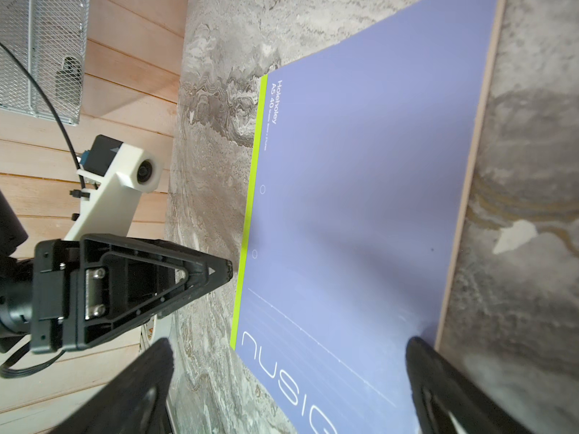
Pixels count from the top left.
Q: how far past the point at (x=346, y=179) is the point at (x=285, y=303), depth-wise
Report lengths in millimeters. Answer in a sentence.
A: My estimate is 38mm.
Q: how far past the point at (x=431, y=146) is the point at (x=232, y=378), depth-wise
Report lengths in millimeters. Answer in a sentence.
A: My estimate is 131mm.
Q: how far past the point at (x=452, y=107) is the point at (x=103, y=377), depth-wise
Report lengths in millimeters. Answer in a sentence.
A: My estimate is 451mm.
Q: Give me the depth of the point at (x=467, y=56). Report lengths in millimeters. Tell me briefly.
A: 89mm.
